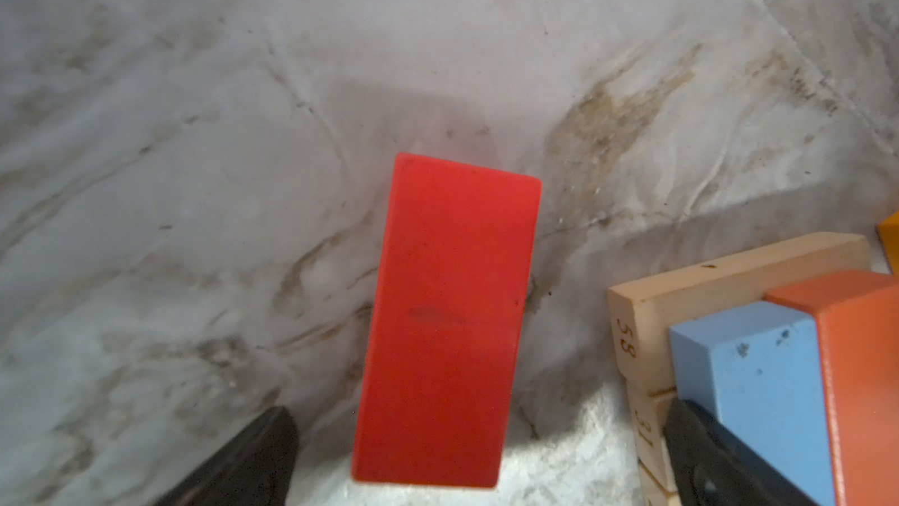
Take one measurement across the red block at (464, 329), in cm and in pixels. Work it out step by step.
Actual span ≈ 3.2 cm
Opposite edges: (372, 316), (519, 337)
Apparent span = √((519 − 372)² + (337 − 316)²) = 148 px
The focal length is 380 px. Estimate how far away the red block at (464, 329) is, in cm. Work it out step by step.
Distance = focal length × actual span ÷ apparent span = 380 × 3.2 ÷ 148 = 8.2 cm
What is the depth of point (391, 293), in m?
0.079
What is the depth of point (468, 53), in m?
0.103
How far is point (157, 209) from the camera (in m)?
0.092
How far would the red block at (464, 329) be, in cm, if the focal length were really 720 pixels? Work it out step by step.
Distance = focal length × actual span ÷ apparent span = 720 × 3.2 ÷ 148 = 15.6 cm
